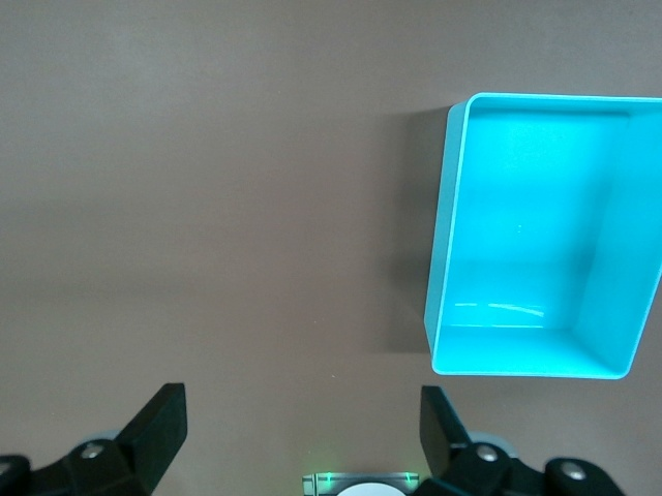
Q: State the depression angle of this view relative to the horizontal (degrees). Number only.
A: 71
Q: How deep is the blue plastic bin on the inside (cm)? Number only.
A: 10.0
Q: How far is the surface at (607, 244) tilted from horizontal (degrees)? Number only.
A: 87
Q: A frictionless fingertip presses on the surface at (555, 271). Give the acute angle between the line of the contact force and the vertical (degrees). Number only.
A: 1
